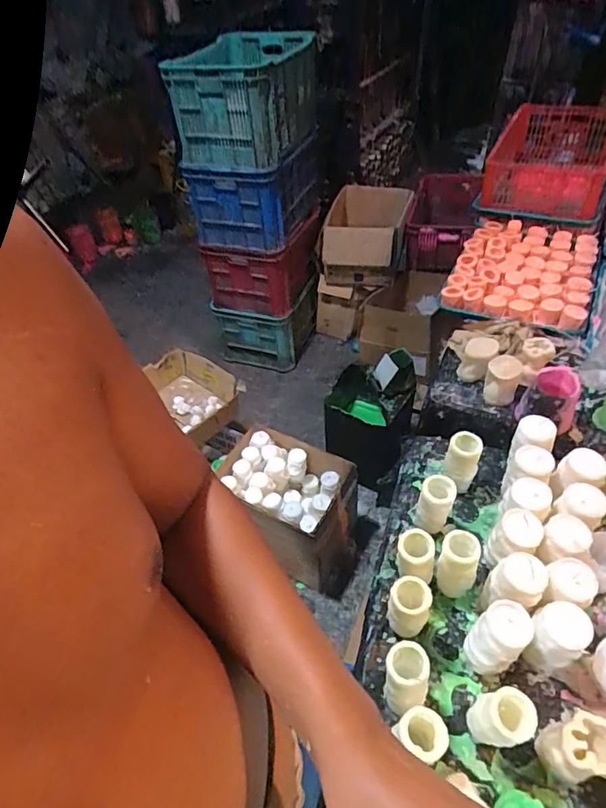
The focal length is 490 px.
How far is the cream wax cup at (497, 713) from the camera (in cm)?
58.0
